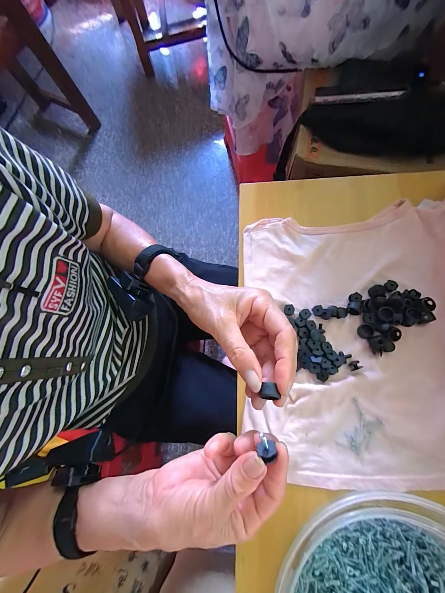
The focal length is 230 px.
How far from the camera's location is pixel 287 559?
0.219 meters

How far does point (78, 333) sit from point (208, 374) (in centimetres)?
24.9

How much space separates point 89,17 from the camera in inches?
48.72

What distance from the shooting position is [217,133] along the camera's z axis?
1015 millimetres

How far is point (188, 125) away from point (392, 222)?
1.149m

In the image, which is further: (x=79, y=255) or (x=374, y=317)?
(x=374, y=317)

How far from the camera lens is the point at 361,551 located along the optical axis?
230mm

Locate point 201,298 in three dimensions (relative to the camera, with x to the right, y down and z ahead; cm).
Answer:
(-2.0, 0.2, 22.3)

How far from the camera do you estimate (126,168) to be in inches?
40.82

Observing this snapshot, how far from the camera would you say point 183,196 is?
3.253ft

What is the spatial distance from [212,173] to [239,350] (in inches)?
39.00

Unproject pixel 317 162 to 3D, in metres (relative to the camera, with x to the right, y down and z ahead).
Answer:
(0.173, -0.243, 0.424)

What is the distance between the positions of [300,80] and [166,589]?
3.485ft

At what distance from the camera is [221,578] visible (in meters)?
0.405

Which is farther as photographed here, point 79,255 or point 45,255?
point 79,255

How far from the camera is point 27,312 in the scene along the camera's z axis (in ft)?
0.644

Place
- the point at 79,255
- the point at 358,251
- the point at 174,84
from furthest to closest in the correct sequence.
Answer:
the point at 174,84 > the point at 358,251 > the point at 79,255

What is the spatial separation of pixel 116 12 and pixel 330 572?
6.800 ft

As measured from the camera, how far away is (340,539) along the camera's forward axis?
234 millimetres

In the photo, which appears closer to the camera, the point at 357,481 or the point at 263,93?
the point at 357,481

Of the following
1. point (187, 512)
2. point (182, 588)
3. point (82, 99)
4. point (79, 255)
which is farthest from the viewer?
point (82, 99)

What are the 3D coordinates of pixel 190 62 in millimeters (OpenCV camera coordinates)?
(-159, -1156, 1153)

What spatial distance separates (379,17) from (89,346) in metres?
0.735
